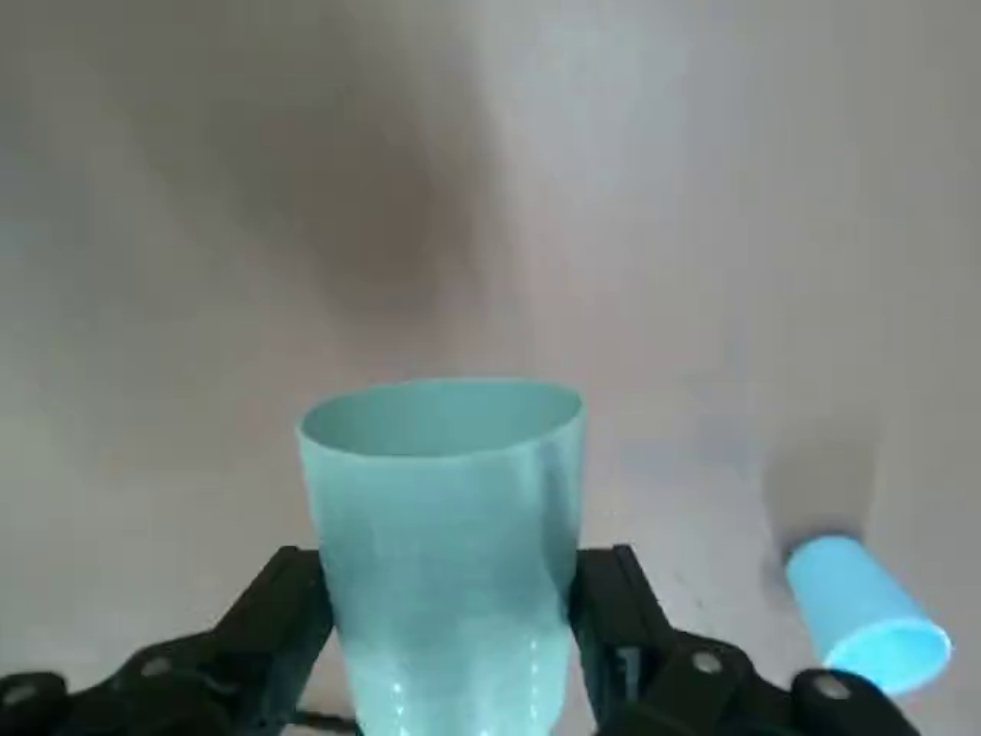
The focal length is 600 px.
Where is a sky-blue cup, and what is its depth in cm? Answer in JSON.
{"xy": [869, 629], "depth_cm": 35.7}
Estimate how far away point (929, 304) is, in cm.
34.1
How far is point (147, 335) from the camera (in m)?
0.34
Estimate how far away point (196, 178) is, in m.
0.30
